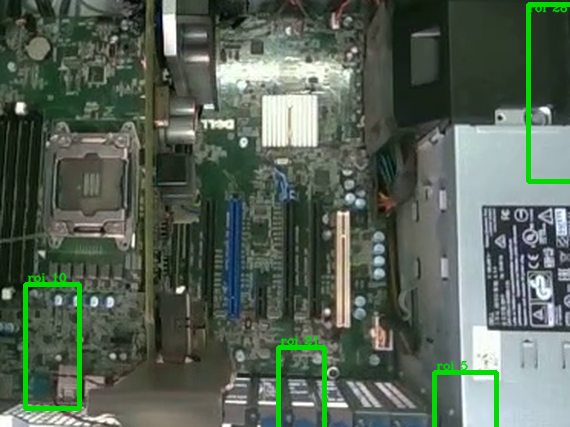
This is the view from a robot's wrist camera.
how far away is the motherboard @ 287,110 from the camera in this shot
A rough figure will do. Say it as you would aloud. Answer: Forty-eight centimetres.
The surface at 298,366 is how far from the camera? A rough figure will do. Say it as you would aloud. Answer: Forty-six centimetres.
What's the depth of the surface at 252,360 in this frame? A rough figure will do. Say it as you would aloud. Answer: Forty-six centimetres.
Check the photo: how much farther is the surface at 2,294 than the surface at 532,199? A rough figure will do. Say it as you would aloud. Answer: Eleven centimetres.
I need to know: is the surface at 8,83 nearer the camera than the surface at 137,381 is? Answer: No.
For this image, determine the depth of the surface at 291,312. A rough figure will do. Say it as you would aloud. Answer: Forty-seven centimetres.
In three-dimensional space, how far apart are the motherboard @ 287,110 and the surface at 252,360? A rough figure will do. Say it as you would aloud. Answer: Nineteen centimetres.
